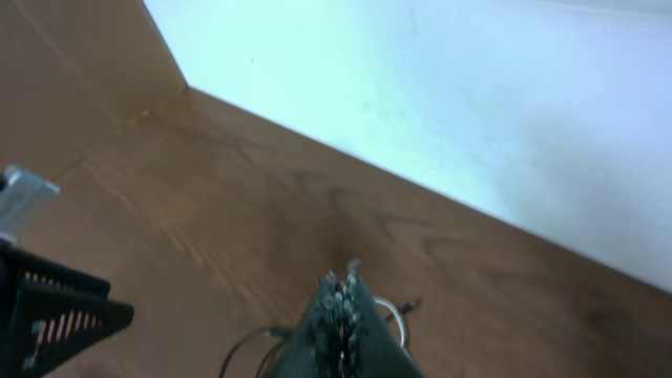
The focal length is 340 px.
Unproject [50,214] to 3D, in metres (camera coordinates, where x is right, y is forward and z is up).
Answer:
(-0.616, 0.737, -0.060)

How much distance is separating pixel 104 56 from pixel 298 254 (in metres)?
0.676

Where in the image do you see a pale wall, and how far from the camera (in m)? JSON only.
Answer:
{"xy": [473, 95], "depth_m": 0.445}

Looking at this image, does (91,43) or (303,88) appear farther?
(91,43)

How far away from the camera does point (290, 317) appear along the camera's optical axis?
0.523m

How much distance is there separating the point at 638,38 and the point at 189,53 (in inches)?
33.97

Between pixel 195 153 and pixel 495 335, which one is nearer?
pixel 495 335

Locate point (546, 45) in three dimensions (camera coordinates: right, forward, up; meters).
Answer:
(0.223, 0.352, 0.148)

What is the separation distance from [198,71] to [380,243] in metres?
0.663

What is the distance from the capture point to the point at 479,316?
486 millimetres

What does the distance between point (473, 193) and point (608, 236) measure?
7.48 inches

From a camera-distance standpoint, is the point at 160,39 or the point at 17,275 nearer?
the point at 17,275

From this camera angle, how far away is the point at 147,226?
0.677 metres

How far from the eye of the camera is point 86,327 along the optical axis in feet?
0.763

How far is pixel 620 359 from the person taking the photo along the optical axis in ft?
1.413

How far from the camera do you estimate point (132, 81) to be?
0.872 m

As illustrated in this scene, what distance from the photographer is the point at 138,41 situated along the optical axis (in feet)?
2.763

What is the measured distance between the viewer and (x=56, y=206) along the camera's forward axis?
2.465ft
